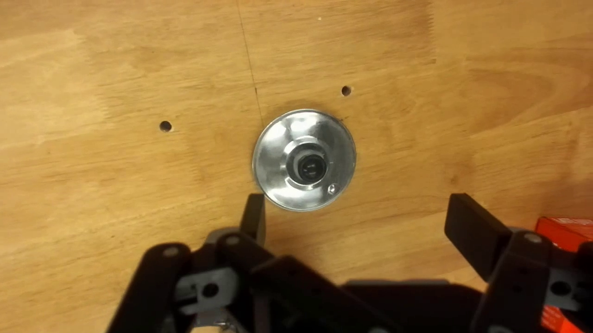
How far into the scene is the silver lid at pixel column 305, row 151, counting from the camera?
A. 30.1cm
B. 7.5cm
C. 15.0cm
A
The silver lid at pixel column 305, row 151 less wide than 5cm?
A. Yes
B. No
B
